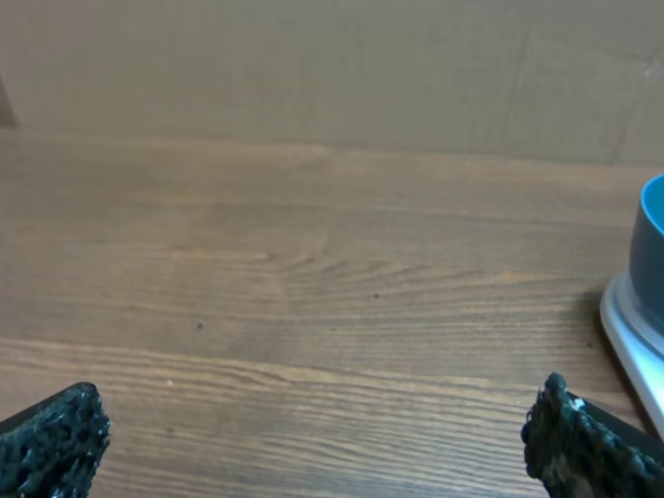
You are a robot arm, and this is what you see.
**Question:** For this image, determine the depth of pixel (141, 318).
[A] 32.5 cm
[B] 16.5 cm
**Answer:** A

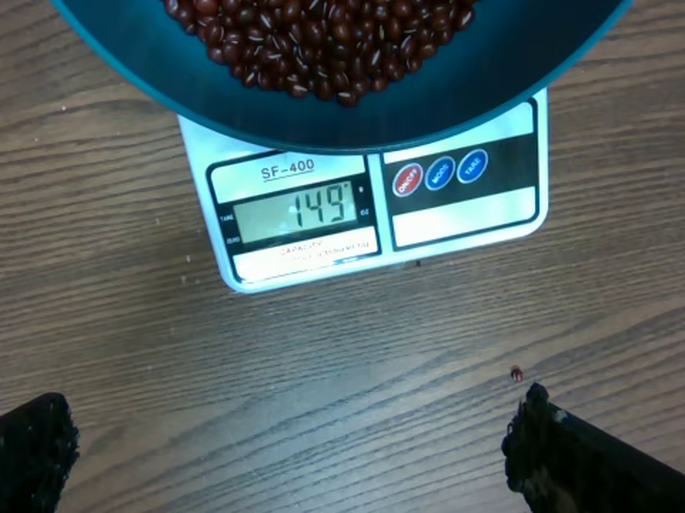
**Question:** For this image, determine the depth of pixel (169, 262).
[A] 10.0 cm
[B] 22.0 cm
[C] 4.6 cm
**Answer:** B

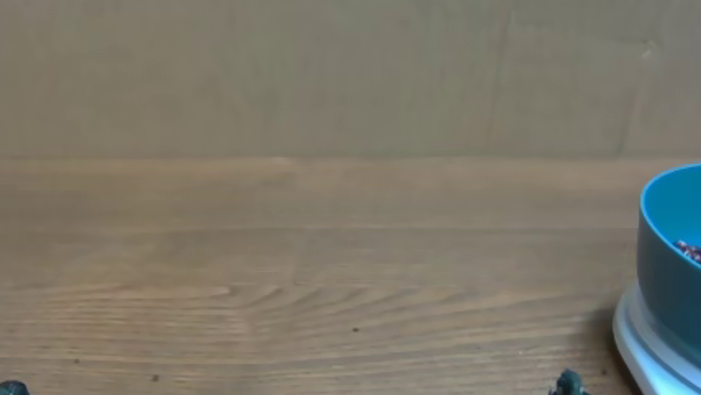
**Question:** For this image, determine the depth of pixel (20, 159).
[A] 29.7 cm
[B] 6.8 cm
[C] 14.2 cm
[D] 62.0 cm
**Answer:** D

